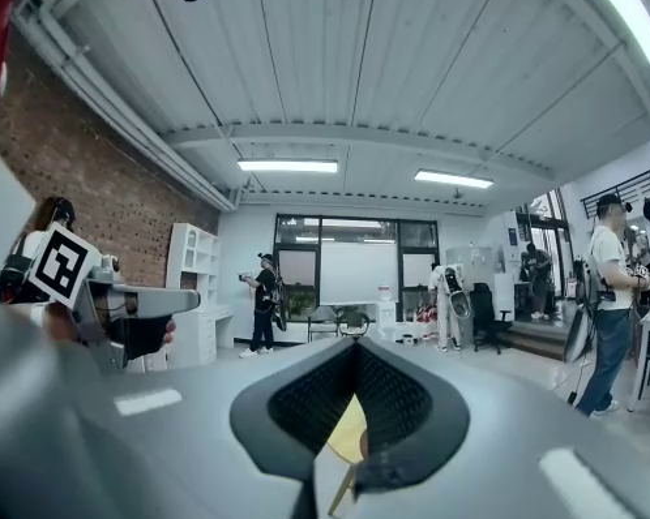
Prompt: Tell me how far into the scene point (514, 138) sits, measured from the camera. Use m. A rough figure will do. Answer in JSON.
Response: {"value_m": 1.29}

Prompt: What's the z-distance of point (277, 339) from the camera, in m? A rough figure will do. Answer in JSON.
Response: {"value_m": 3.33}

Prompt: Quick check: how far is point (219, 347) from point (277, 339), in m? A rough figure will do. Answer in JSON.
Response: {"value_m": 0.95}

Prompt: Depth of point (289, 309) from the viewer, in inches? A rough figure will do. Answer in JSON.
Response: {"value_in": 146}

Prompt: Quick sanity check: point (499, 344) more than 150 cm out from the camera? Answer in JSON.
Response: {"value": true}

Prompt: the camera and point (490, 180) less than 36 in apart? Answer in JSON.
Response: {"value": false}

